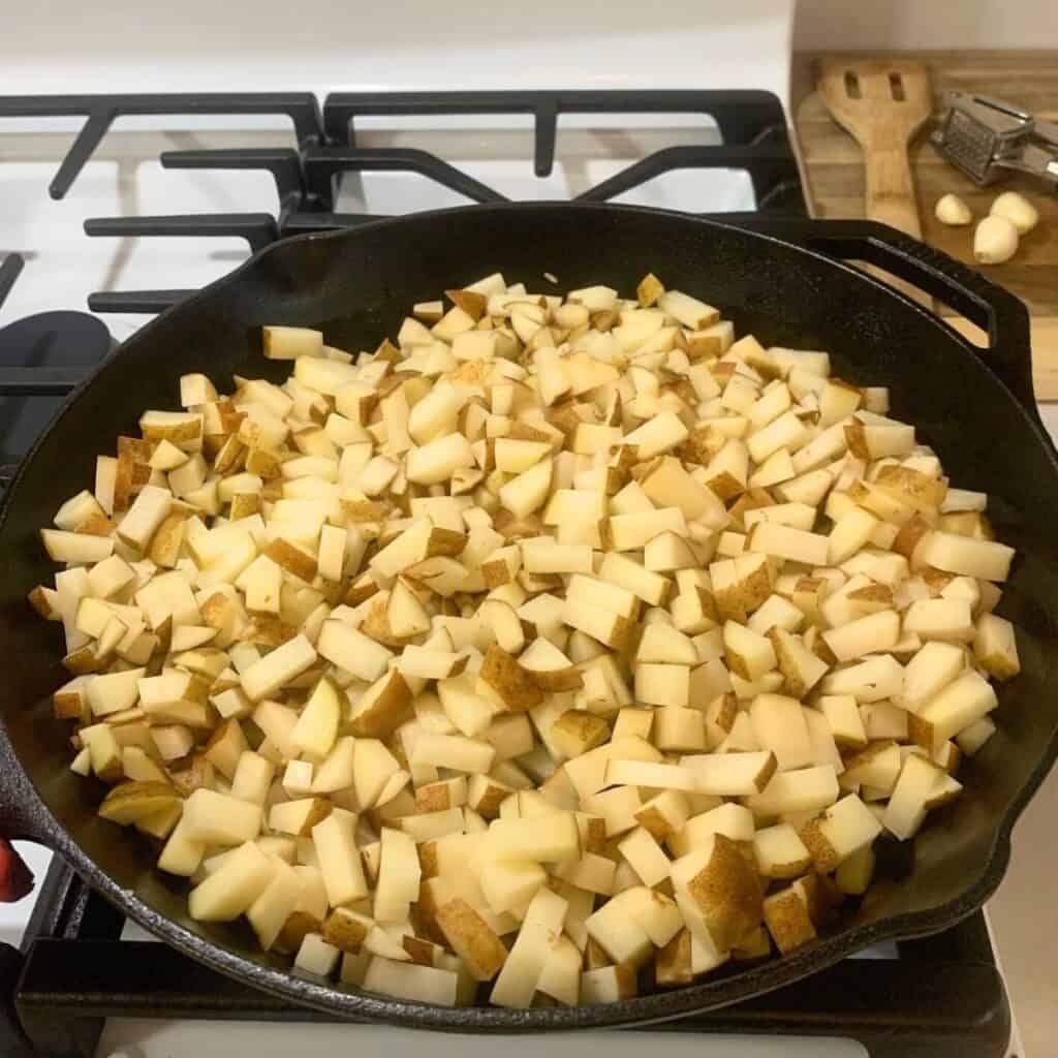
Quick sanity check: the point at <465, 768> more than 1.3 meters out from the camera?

no

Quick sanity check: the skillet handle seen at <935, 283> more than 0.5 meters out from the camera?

yes

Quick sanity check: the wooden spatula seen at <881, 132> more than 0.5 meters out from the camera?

yes

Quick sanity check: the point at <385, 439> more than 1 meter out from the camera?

no

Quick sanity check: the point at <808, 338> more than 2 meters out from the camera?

no

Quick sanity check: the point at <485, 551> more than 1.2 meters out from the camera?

no

